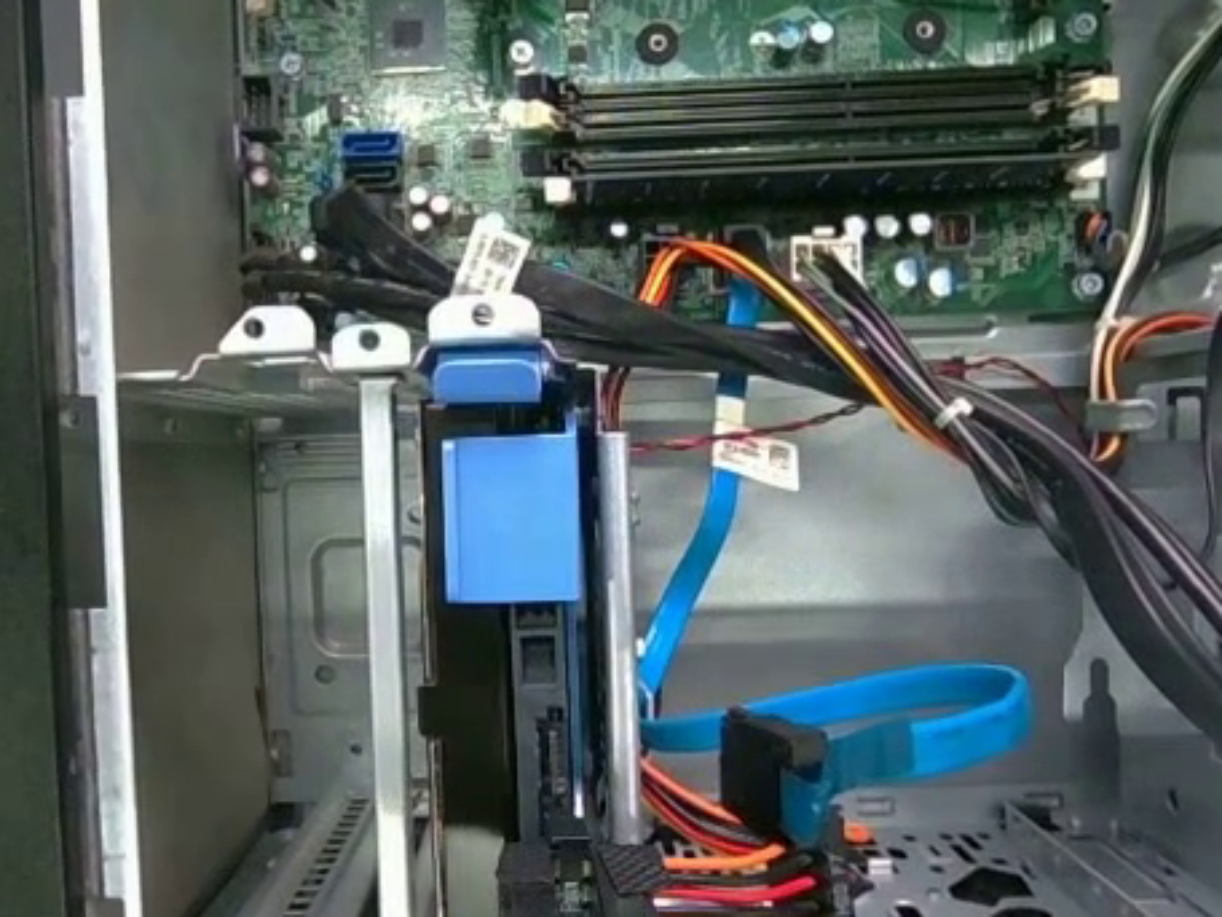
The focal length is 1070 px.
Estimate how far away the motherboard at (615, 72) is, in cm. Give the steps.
Actual size ~ 23.9 cm
Endpoints: (242, 72), (1102, 72)
Apparent size = 1102 - 242 = 860 px
Depth = focal length * actual size / apparent size = 1070 * 23.9 / 860 = 29.7 cm
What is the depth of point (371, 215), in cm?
25.1
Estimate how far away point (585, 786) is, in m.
0.177
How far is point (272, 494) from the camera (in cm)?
32.5
